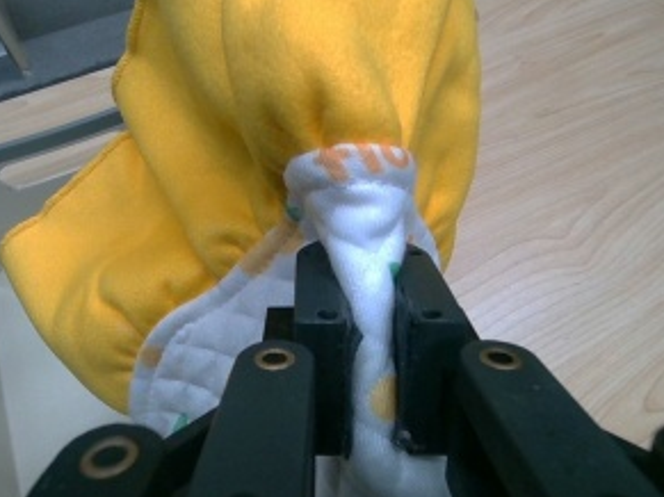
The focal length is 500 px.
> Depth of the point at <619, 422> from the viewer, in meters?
Roughly 0.304 m.
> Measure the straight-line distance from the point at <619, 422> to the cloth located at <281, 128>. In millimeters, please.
Around 311 mm.
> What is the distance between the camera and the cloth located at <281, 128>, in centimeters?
8.6 cm from the camera.
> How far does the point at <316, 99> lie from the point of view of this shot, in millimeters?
I'd say 81 mm.
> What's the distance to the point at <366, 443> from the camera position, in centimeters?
Looks like 8.0 cm.
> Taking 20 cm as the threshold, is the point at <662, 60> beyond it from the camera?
yes
